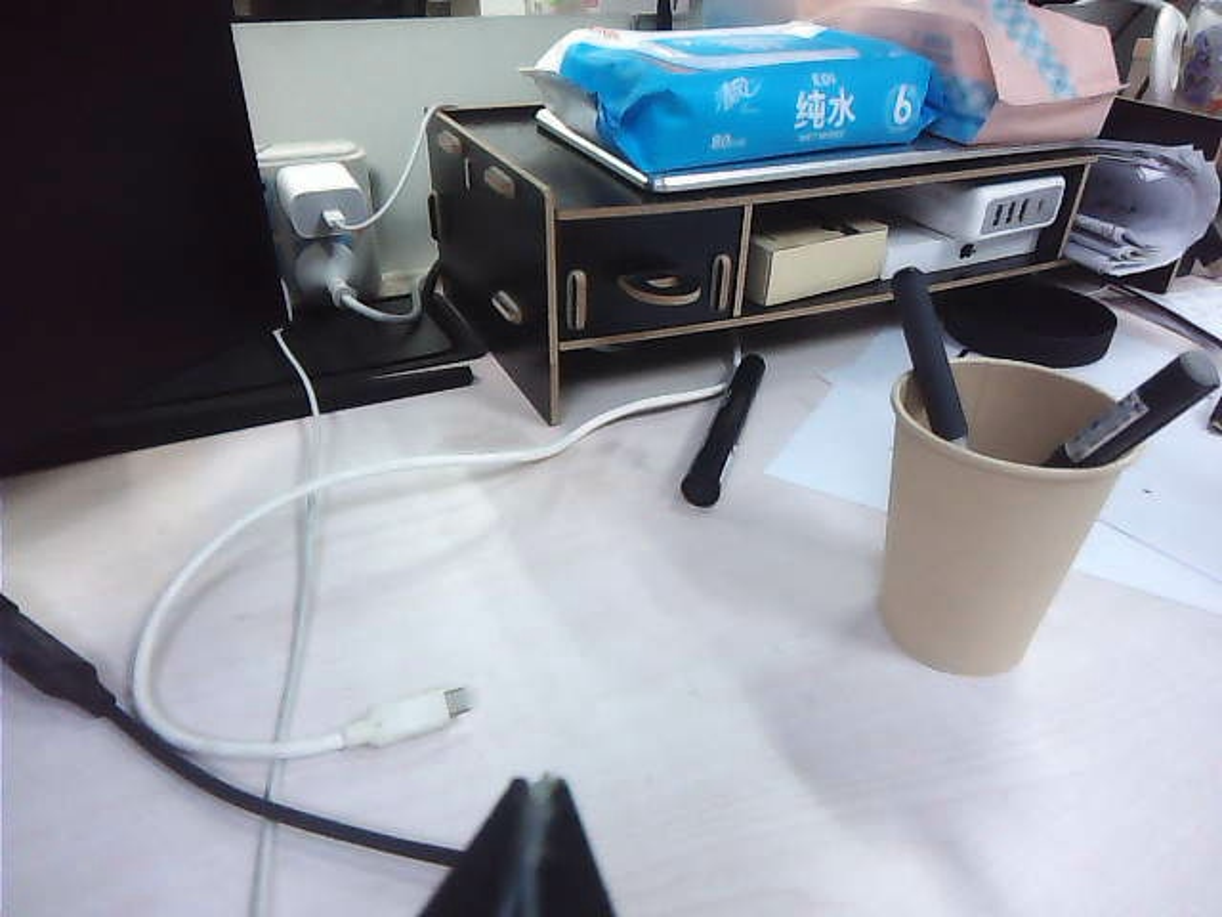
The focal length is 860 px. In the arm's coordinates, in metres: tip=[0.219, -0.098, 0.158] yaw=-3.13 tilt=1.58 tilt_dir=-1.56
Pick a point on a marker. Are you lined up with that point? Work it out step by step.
Marker: pixel (1186, 381)
Where the gripper would land if lowered straight down: below the image
Error right in the image ~ 0.153 m
Error up in the image ~ 0.143 m
Image right, in the arm's axes = (cos(yaw), sin(yaw)) = (cos(-3.13), sin(-3.13)) = (-1.000, -0.012)
Image up, in the arm's axes = (-sin(yaw), cos(yaw)) = (0.012, -1.000)
Move = error right * image right + error up * image up = 0.153 * (-1.000, -0.012) + 0.143 * (0.012, -1.000) = (-0.151, -0.145) m
Goal = tip + move = (0.219, -0.098) + (-0.151, -0.145) = (0.068, -0.243) m
Length of the move = sqrt((-0.151)**2 + (-0.145)**2) = 0.209 m
Lined up (within 0.02 m)? 0.209 >= 0.02, so no
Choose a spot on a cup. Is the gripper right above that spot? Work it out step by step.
Cup: pixel (986, 526)
Where the gripper would land if lowered straight down: below the image
Error right in the image ~ 0.120 m
Error up in the image ~ 0.161 m
Image right, in the arm's axes = (cos(yaw), sin(yaw)) = (cos(-3.13), sin(-3.13)) = (-1.000, -0.012)
Image up, in the arm's axes = (-sin(yaw), cos(yaw)) = (0.012, -1.000)
Move = error right * image right + error up * image up = 0.120 * (-1.000, -0.012) + 0.161 * (0.012, -1.000) = (-0.118, -0.162) m
Goal = tip + move = (0.219, -0.098) + (-0.118, -0.162) = (0.101, -0.260) m
Length of the move = sqrt((-0.118)**2 + (-0.162)**2) = 0.200 m
Lined up (within 0.02 m)? 0.200 >= 0.02, so no
